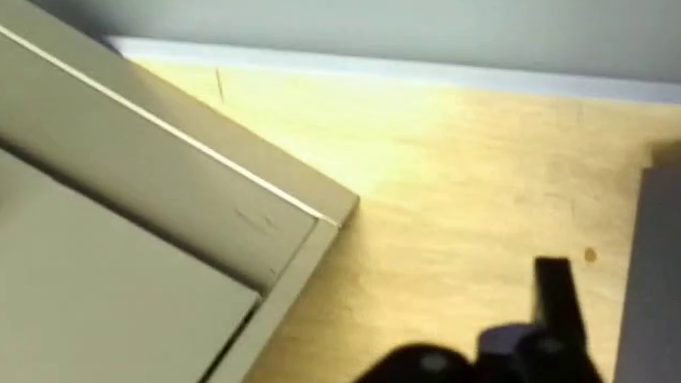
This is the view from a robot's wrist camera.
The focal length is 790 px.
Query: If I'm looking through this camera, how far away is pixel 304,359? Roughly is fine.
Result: 672 mm
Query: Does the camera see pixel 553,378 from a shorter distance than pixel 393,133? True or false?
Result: true
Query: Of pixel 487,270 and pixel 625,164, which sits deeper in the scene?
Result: pixel 487,270
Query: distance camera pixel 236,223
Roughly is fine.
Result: 490 mm
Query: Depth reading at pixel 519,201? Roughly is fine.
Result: 507 mm
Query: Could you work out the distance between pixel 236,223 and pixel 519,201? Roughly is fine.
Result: 178 mm
